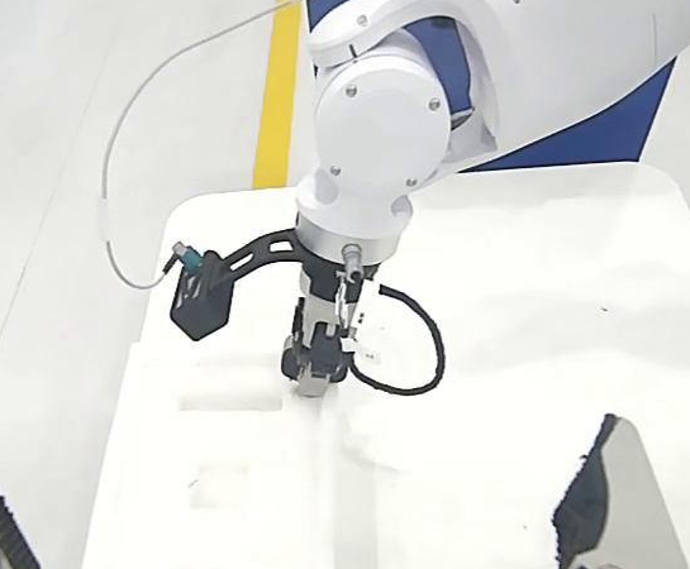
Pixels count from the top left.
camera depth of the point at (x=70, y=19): 8.3 feet.
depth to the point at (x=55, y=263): 5.2 feet.
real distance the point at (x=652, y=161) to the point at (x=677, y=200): 3.6 feet.
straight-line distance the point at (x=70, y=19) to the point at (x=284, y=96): 3.8 feet.
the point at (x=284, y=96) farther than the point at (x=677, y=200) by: 4.2 feet.
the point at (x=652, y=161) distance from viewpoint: 5.6 feet.
